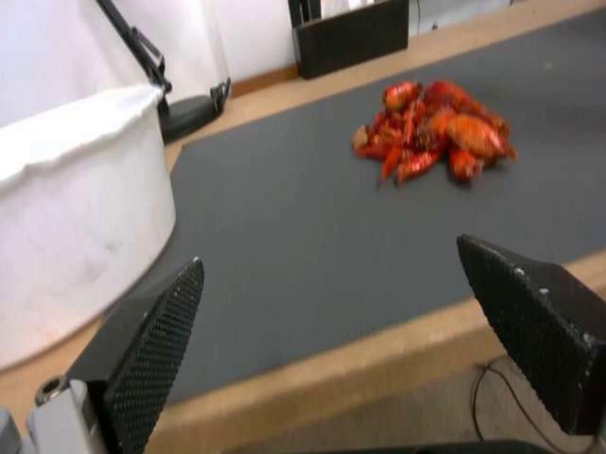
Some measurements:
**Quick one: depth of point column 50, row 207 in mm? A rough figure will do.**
Around 176 mm.

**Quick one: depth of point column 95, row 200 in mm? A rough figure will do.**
Around 195 mm.

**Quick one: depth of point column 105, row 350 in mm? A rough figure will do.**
Around 77 mm.

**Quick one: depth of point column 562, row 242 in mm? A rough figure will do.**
Around 166 mm.

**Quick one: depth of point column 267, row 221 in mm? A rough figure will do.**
Around 255 mm.

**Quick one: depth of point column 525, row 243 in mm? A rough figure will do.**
Around 171 mm.

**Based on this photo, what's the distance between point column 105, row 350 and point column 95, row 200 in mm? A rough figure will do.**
Somewhere around 149 mm.

